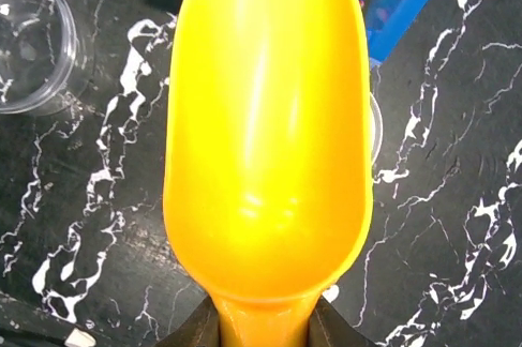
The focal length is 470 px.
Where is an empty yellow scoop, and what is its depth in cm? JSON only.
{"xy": [268, 140], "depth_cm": 15.0}
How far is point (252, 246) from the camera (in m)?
0.137
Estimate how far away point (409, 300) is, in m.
0.365
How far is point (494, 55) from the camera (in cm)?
33.7
